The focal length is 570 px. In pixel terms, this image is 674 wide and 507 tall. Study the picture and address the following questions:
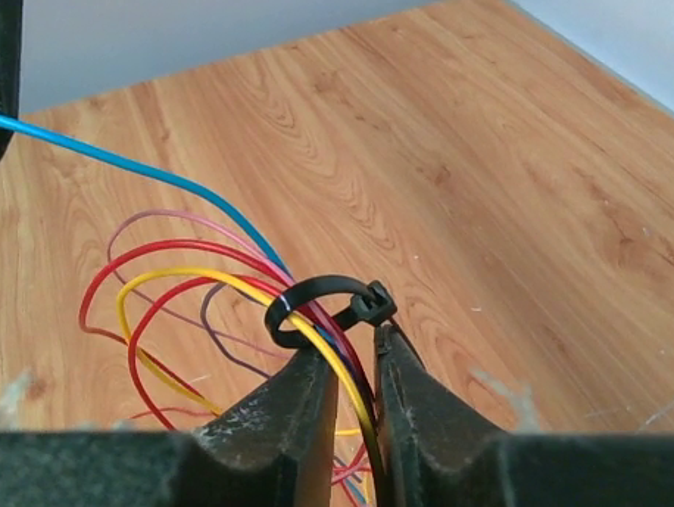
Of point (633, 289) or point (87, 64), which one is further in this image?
point (87, 64)

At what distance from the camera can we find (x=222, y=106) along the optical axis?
59.5 centimetres

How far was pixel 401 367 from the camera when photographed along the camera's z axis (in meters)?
0.111

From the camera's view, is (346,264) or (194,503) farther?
(346,264)

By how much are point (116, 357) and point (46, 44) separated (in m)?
0.385

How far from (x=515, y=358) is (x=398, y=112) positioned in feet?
0.953

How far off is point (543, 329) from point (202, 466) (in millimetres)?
391

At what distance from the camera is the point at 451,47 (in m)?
0.646

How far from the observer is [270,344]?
0.398 meters

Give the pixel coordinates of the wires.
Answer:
(165, 288)

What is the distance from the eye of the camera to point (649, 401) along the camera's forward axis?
350 mm

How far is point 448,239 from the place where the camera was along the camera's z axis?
1.483 ft

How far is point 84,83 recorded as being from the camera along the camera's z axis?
25.48 inches

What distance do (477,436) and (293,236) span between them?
394 mm

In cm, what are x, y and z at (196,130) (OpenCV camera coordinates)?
(-13.8, -12.1, 57.0)

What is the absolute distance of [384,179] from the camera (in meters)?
0.506

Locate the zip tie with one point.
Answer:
(320, 307)

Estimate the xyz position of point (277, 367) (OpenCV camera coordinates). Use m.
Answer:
(-0.040, 0.077, 0.385)
